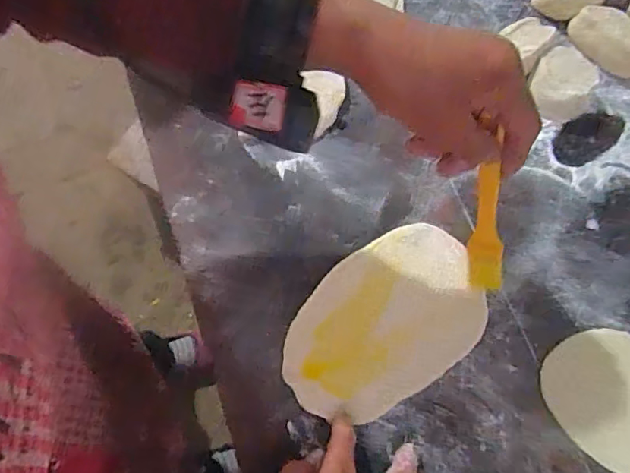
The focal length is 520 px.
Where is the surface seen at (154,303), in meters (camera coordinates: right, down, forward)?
(-0.366, 0.152, 1.184)

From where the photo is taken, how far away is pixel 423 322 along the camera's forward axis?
1.239ft

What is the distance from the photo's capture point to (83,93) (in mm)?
1230

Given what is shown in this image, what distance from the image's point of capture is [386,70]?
27.9 cm

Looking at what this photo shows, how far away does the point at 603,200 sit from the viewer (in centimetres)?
41.5

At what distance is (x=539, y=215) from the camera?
410 millimetres

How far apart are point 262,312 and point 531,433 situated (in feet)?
0.68

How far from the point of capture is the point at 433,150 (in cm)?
31.8

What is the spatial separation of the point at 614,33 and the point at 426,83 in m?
0.26

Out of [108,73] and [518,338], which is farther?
[108,73]

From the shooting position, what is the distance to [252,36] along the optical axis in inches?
10.62

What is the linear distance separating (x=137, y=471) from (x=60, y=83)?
97.8 cm

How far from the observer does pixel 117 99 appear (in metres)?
1.24

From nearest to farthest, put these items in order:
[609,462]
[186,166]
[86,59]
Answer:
[609,462] → [186,166] → [86,59]

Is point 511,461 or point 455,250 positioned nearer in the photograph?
point 511,461

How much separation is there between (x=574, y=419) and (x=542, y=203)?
16.0 cm

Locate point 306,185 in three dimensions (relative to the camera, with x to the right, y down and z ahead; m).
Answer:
(-0.007, -0.042, 0.424)

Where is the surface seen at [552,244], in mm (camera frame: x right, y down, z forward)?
(184, 6, 404)

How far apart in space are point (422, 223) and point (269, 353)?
6.05 inches

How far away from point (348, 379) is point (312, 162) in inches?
6.85

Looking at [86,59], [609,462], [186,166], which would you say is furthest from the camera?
[86,59]

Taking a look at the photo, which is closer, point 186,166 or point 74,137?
point 186,166

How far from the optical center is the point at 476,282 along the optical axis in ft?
1.28
